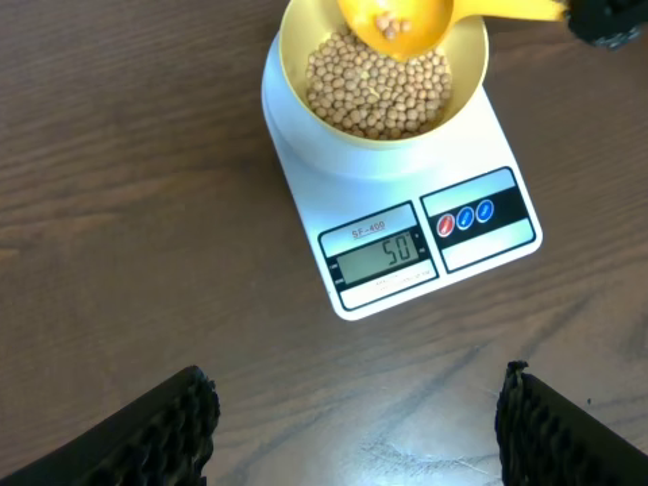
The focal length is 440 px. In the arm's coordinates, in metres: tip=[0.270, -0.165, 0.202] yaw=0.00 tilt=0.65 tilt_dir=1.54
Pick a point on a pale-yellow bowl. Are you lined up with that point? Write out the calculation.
Pale-yellow bowl: at (313, 19)
Spot straight below the gripper: (351, 352)
Gap right in the picture ≈ -0.026 m
Gap up in the picture ≈ 0.199 m
Picture right, in the arm's axes = (cos(yaw), sin(yaw)) = (cos(0.00), sin(0.00)) = (1.000, 0.000)
Picture up, in the arm's axes = (-sin(yaw), cos(yaw)) = (0.000, 1.000)
Move = gap right · picture right + gap up · picture up = -0.026 · (1.000, 0.000) + 0.199 · (0.000, 1.000) = (-0.026, 0.199) m
Target = tip + move = (0.270, -0.165) + (-0.026, 0.199) = (0.244, 0.034) m
Distance to move = √((-0.026)² + 0.199²) = 0.201 m
Lined up (within 0.02 m)? 0.201 ≥ 0.02, so no
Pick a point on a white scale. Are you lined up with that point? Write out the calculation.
White scale: at (416, 211)
Spot straight below the gripper: (351, 352)
Gap right in the picture ≈ 0.042 m
Gap up in the picture ≈ 0.094 m
Picture right, in the arm's axes = (cos(yaw), sin(yaw)) = (cos(0.00), sin(0.00)) = (1.000, 0.000)
Picture up, in the arm's axes = (-sin(yaw), cos(yaw)) = (0.000, 1.000)
Move = gap right · picture right + gap up · picture up = 0.042 · (1.000, 0.000) + 0.094 · (0.000, 1.000) = (0.042, 0.094) m
Target = tip + move = (0.270, -0.165) + (0.042, 0.094) = (0.312, -0.071) m
Distance to move = √(0.042² + 0.094²) = 0.103 m
Lined up (within 0.02 m)? 0.103 ≥ 0.02, so no
